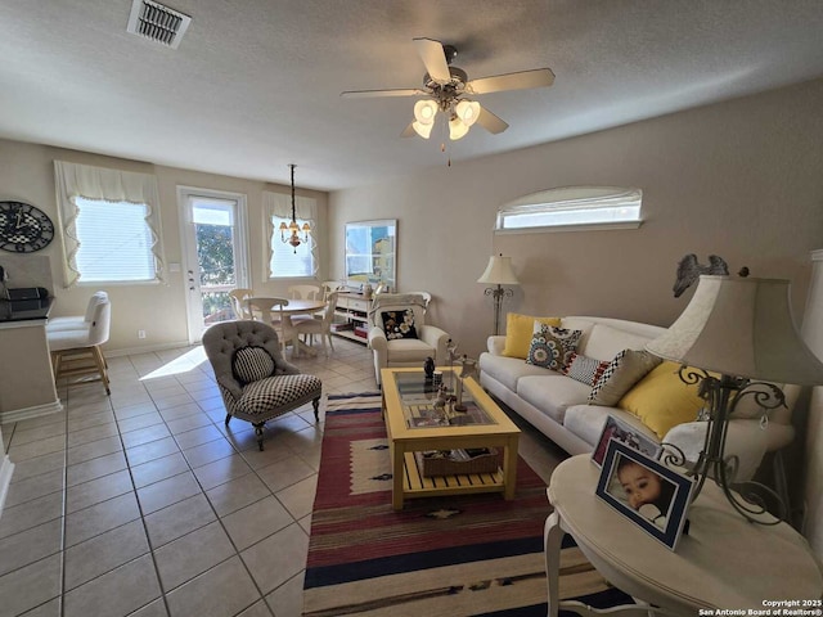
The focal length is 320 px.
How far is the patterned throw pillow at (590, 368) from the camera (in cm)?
251.4
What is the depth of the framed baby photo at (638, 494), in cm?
92.7
